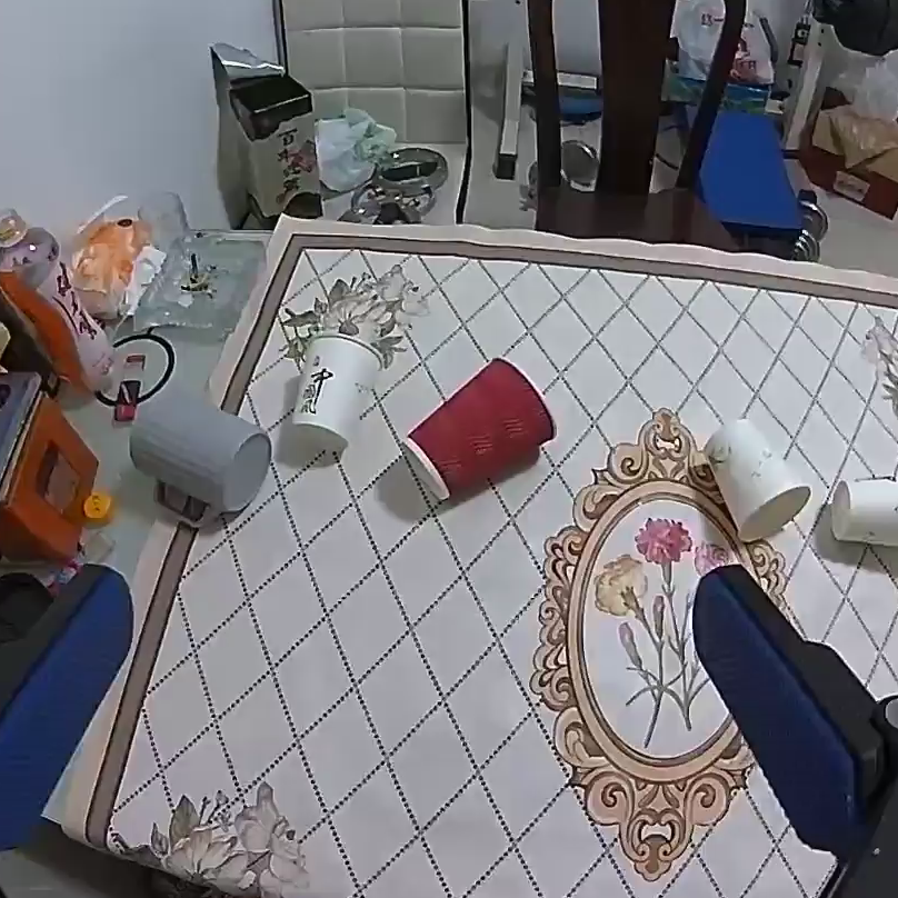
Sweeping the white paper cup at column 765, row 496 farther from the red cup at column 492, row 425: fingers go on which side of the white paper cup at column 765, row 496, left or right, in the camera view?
Left.
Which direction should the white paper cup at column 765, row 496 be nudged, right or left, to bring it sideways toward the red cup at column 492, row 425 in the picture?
Left.
